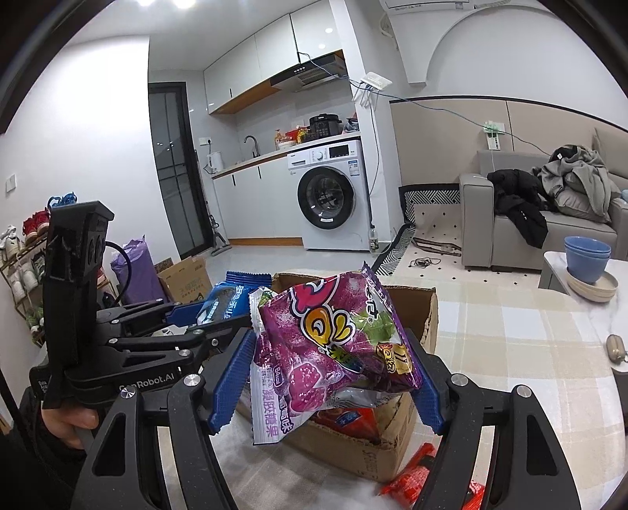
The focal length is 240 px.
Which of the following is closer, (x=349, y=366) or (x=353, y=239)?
(x=349, y=366)

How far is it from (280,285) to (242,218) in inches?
123.89

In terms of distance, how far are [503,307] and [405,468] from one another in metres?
0.299

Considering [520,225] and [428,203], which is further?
[428,203]

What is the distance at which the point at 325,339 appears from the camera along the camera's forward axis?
0.331 ft

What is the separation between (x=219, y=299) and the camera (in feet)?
0.592

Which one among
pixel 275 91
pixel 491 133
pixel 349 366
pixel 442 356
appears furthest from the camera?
pixel 275 91

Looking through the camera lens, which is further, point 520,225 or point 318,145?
point 318,145

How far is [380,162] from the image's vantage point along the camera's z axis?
194.4cm

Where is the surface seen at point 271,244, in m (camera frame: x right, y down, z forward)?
(-0.730, -0.350, 3.130)

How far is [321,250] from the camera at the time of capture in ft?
8.807

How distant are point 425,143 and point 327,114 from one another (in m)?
1.224

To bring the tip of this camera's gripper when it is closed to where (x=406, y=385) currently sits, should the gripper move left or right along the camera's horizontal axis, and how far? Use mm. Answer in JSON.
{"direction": "right", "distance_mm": 30}

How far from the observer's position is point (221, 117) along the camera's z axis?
9.738 feet

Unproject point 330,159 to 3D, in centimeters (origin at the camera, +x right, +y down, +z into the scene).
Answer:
(3.9, -104.2, 206.6)

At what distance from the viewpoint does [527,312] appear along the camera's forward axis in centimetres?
28.5

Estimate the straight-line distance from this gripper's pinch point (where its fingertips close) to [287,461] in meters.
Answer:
0.162

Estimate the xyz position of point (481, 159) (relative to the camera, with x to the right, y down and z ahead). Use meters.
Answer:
(1.750, -1.260, 2.093)

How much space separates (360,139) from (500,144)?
5.746 feet

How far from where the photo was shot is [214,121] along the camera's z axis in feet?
9.456

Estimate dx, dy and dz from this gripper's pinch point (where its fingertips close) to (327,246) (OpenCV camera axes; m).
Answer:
(0.010, -0.305, 2.438)

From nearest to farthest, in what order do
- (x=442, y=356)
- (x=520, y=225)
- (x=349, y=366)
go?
(x=349, y=366), (x=442, y=356), (x=520, y=225)

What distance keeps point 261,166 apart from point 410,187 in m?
1.797

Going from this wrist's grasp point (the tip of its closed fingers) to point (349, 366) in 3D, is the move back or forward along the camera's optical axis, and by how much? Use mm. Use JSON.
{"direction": "back", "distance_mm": 33}

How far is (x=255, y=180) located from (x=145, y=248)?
1875 mm

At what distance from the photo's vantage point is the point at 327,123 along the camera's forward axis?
7.943 ft

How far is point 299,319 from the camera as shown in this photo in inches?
4.16
